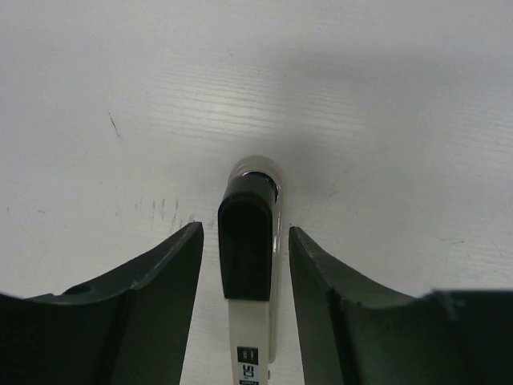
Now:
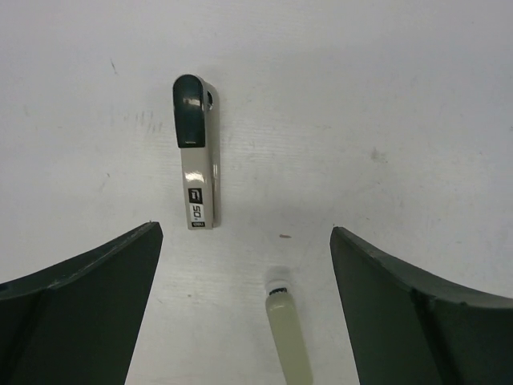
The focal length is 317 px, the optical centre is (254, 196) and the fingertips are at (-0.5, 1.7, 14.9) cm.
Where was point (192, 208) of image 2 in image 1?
[242, 368]
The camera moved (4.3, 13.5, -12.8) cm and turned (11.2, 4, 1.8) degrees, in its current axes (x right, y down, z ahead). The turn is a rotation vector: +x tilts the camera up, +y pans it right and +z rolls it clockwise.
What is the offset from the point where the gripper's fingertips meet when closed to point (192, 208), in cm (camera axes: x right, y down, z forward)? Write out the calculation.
Same point in image 1: (242, 368)
Lens distortion: small
Corrected for the turn = (242, 368) rotated by (-11.2, -4, -1.8) degrees = (224, 461)
Parallax in y = 461 - 208 = 253 px
Pixels from centre = 461 - 196 = 265 px
Depth = (focal length · move down - pixels from centre · move ahead) / parallax = (317 · 13.5 - 265 · (-12.8)) / 253 = (4279.5 - (-3392)) / 253 = 7671.5 / 253 = 30.3 cm
Right of the camera = (x - centre x) · depth / focal length = (192 - 254) · 30.3 / 317 = -5.9 cm
Down from the camera = (y - centre y) · depth / focal length = (208 - 196) · 30.3 / 317 = 1.1 cm
Offset = (right, down, depth) - fingertips = (-5.9, 1.1, 30.3) - (-0.5, 1.7, 14.9) = (-5.4, -0.6, 15.4) cm
Between the fingers? no
